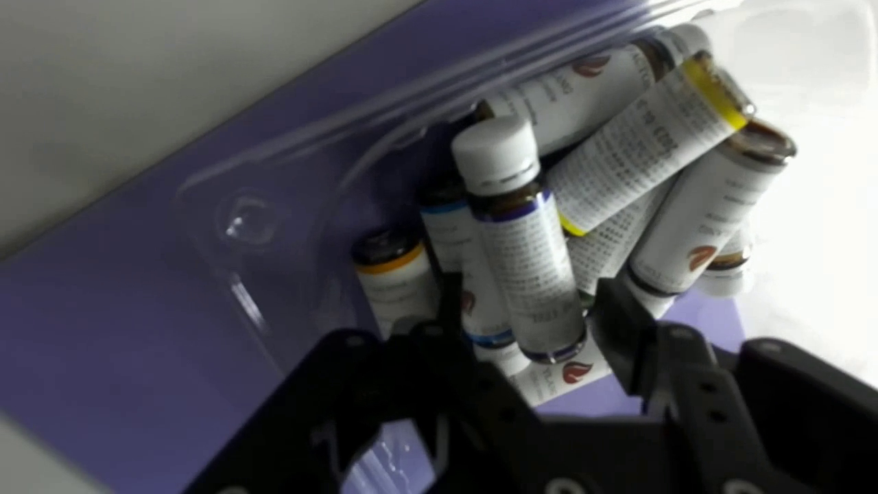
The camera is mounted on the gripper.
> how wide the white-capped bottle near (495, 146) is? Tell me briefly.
Looks like 2.1 centimetres.
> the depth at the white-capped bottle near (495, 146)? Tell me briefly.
Roughly 12.3 centimetres.
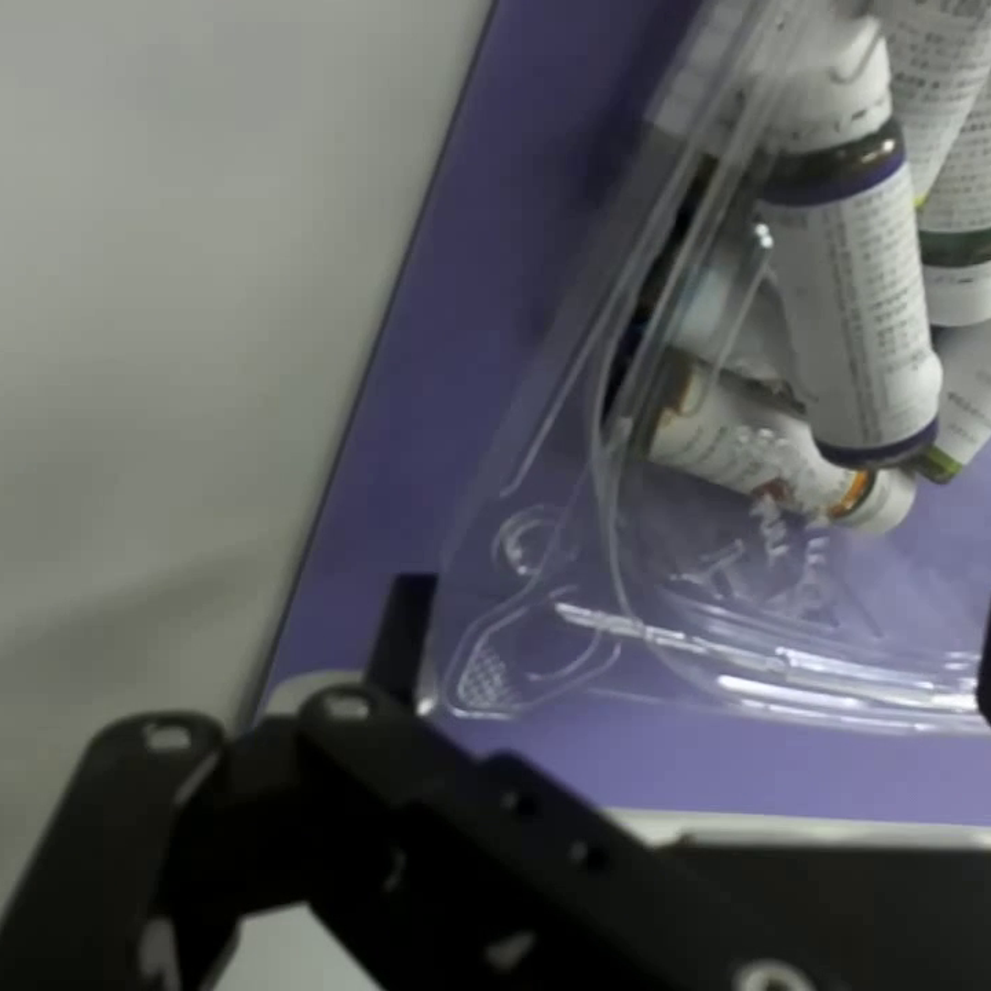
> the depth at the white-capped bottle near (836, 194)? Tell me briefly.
Roughly 15.8 centimetres.
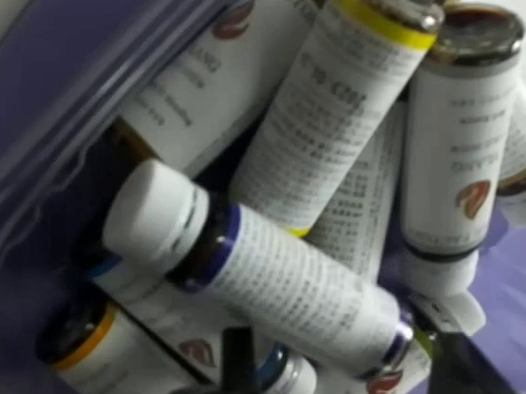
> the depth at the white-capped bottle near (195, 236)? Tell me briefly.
Roughly 14.5 centimetres.
